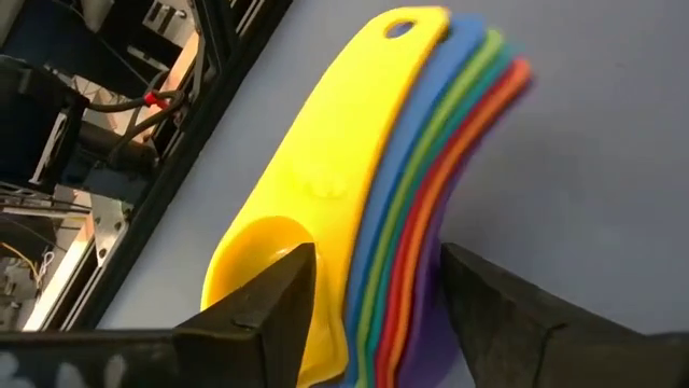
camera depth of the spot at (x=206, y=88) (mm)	287
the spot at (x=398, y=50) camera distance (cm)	10.3
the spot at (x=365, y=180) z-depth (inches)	3.7
